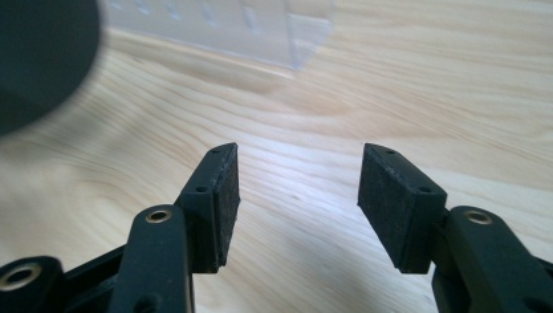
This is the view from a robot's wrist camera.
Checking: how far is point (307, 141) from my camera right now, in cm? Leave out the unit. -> 17.2
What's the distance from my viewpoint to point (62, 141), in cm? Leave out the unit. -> 21.0
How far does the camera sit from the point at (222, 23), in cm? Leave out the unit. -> 20.9
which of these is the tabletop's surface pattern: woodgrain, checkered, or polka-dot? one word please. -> woodgrain
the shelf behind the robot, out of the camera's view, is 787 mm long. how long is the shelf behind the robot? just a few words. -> 787 mm long
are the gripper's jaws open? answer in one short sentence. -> yes, there's a gap between the two jaws.
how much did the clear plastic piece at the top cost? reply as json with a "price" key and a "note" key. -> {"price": null, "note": "can't tell the price from a photo"}
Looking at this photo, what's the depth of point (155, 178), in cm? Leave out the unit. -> 17.6
